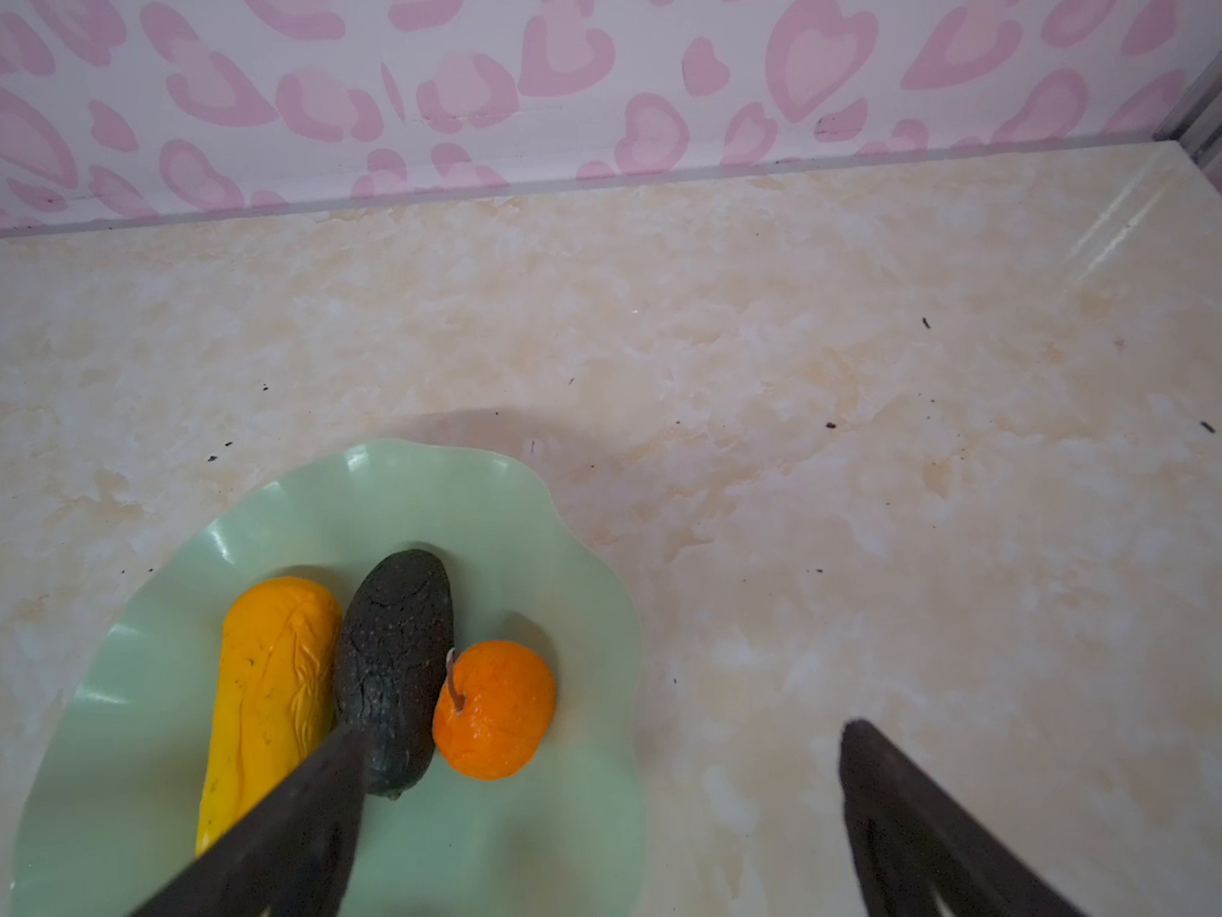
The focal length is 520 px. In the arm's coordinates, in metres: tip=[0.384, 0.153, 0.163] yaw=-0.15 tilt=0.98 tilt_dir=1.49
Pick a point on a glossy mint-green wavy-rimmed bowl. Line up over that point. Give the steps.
Glossy mint-green wavy-rimmed bowl: at (534, 842)
Where the gripper would land: (620, 757)
Error right in the picture ≈ -0.037 m
Error up in the picture ≈ -0.027 m
Picture right, in the arm's axes = (cos(yaw), sin(yaw)) = (cos(-0.15), sin(-0.15)) = (0.989, -0.149)
Picture up, in the arm's axes = (-sin(yaw), cos(yaw)) = (0.149, 0.989)
Move = error right * picture right + error up * picture up = -0.037 * (0.989, -0.149) + (-0.027) * (0.149, 0.989) = (-0.041, -0.021) m
Goal = tip + move = (0.384, 0.153) + (-0.041, -0.021) = (0.343, 0.132) m
Length of the move = sqrt((-0.041)^2 + (-0.021)^2) = 0.046 m
Lined up before moving (within 0.02 m)? 0.046 >= 0.02, so no
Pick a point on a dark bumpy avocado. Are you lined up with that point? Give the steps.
Dark bumpy avocado: at (396, 638)
Where the gripper would land: (620, 757)
Error right in the picture ≈ -0.092 m
Error up in the picture ≈ 0.042 m
Picture right, in the arm's axes = (cos(yaw), sin(yaw)) = (cos(-0.15), sin(-0.15)) = (0.989, -0.149)
Picture up, in the arm's axes = (-sin(yaw), cos(yaw)) = (0.149, 0.989)
Move = error right * picture right + error up * picture up = -0.092 * (0.989, -0.149) + 0.042 * (0.149, 0.989) = (-0.085, 0.055) m
Goal = tip + move = (0.384, 0.153) + (-0.085, 0.055) = (0.299, 0.208) m
Length of the move = sqrt((-0.085)^2 + 0.055^2) = 0.101 m
Lined up (within 0.02 m)? 0.101 >= 0.02, so no
